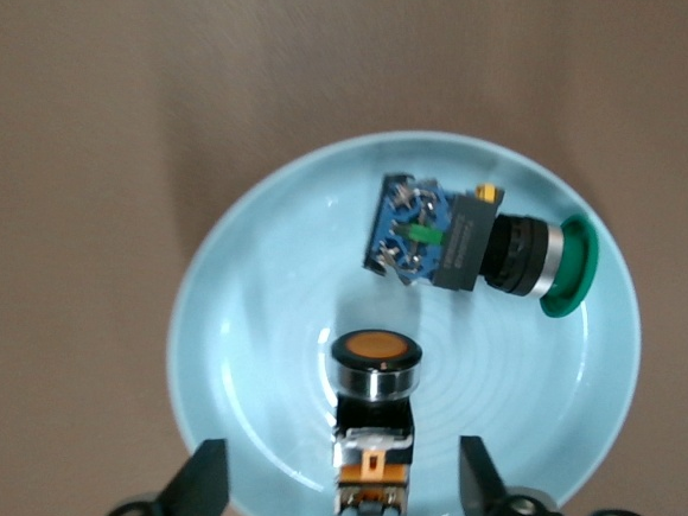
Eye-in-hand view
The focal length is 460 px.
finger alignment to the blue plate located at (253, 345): 4.0 cm to the left, 3.2 cm up
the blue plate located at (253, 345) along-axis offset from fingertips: 3.1 cm
